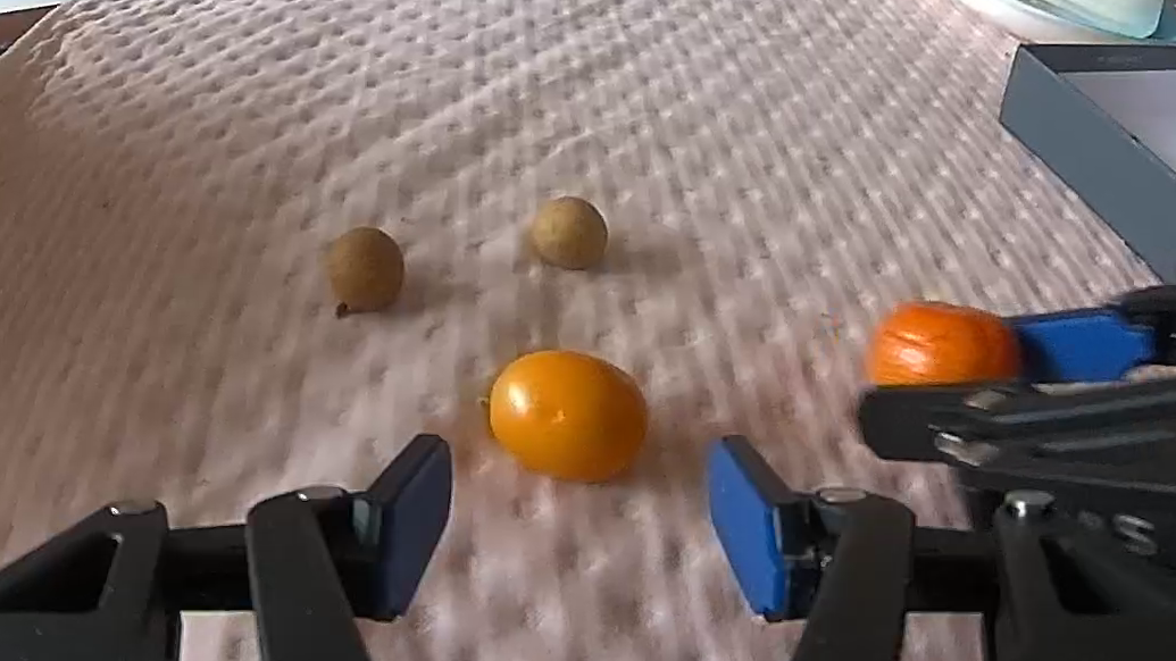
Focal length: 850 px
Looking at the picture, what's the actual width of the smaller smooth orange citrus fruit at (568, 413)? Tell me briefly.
39 millimeters, roughly.
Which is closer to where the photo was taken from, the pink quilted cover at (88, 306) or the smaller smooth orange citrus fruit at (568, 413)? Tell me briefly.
Pretty sure it's the smaller smooth orange citrus fruit.
